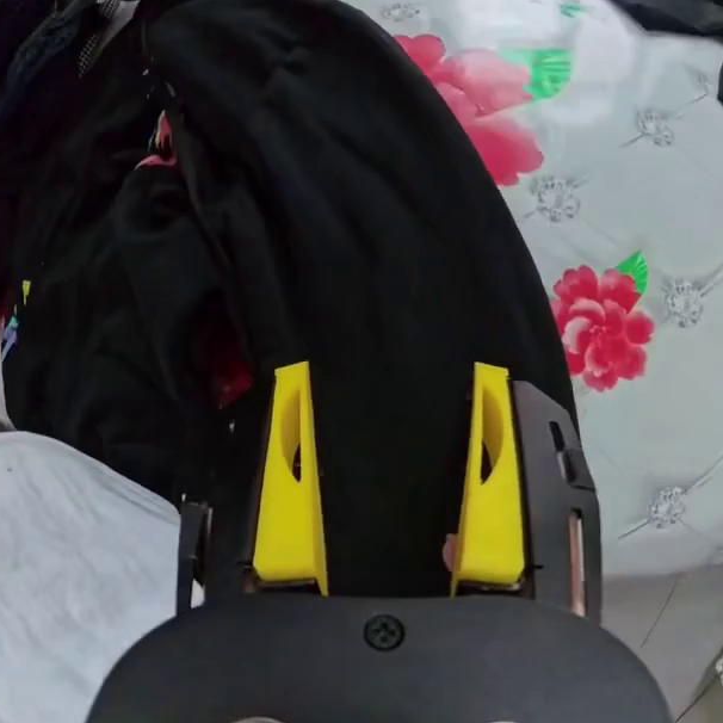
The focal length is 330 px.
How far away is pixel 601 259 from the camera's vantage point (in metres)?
0.19

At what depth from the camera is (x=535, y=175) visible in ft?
0.65

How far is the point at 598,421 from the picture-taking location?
0.19 metres

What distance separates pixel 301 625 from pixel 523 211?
0.25 m

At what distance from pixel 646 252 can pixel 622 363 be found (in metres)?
0.08

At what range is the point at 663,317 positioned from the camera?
0.17 m

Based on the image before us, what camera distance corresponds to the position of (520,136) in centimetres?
19.8

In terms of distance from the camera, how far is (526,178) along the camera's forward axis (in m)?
0.20

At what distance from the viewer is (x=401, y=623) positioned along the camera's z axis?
0.141ft

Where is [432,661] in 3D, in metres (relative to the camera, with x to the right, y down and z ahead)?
(0.011, 0.045, 0.037)

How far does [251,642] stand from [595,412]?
0.23m

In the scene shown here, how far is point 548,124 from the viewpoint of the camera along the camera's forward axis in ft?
0.63

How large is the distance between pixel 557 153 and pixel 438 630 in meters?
0.28

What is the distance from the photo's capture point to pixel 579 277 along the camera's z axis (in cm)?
19.2

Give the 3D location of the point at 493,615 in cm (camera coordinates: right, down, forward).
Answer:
(2.1, 4.1, 4.2)

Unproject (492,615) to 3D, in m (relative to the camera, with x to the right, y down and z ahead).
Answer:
(0.021, 0.041, 0.042)
